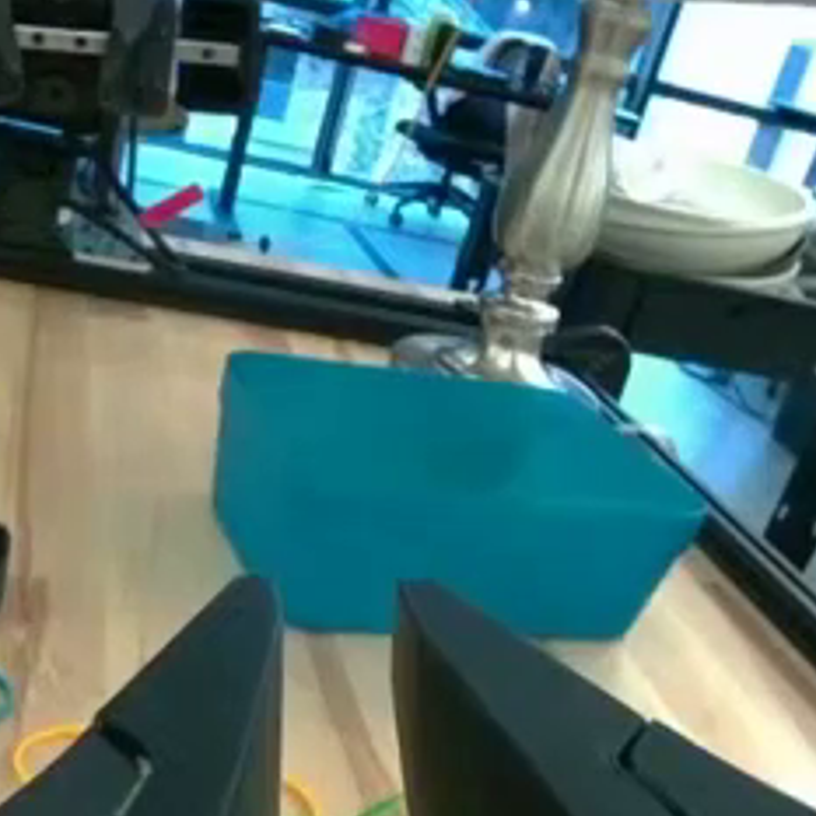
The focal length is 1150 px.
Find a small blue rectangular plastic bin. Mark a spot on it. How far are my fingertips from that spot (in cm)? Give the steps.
Where the fingertips would meet: pixel (363, 639), depth: about 10.9 cm
Small blue rectangular plastic bin: pixel (576, 537), depth: about 44.1 cm
Ahead = object depth - fingertip depth = 44.1 - 10.9 = 33.2 cm
Right of the fingertips: about 11.4 cm
Down from the fingertips: about 1.7 cm
Distance = sqrt(ahead^2 + right^2 + down^2) = sqrt(33.2^2 + 11.4^2 + 1.7^2) = 35.1 cm
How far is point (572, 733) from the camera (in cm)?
7.4
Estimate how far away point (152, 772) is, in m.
0.068
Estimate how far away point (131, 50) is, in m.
0.522
